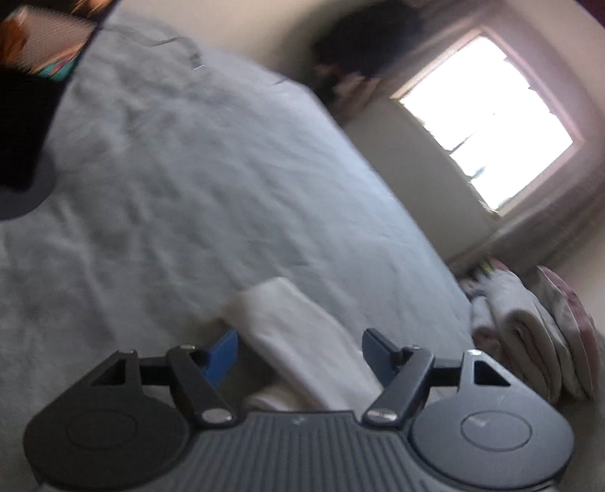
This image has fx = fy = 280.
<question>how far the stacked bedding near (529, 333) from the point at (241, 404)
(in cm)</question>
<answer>97.0 cm.</answer>
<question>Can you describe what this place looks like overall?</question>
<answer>This looks like a bedroom seen at a tilt, with a wide bed covered by a wrinkled grey sheet. A pale piece of cloth lies on the bed in front of a black gripper, and folded bedding is piled off to the right. Daylight comes through a bright window in the far wall.</answer>
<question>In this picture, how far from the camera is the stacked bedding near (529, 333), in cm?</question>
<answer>68.3 cm.</answer>
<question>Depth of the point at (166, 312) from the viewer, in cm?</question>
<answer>16.1 cm.</answer>
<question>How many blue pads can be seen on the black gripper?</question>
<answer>There are two blue pads on the gripper.</answer>
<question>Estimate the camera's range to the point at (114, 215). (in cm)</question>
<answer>16.7 cm.</answer>
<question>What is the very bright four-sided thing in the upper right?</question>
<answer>It is a window with daylight shining through it.</answer>
